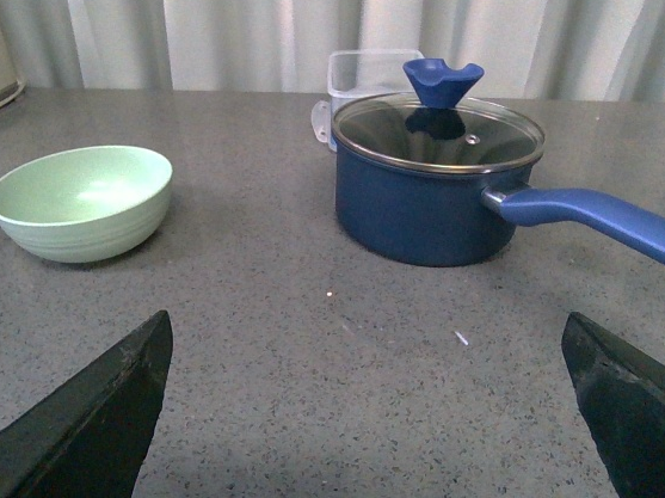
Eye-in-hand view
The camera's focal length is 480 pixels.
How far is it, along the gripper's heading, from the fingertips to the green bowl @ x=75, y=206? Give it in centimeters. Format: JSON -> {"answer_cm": 29.4}
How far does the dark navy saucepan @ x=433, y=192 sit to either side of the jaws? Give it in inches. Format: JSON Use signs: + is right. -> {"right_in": 2.8}
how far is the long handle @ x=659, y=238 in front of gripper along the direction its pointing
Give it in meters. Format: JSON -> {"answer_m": 0.128}
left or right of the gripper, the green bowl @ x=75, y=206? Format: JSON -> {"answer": "left"}
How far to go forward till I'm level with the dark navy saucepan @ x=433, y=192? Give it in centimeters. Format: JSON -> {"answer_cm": 22.4}
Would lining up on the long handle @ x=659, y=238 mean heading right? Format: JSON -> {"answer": true}
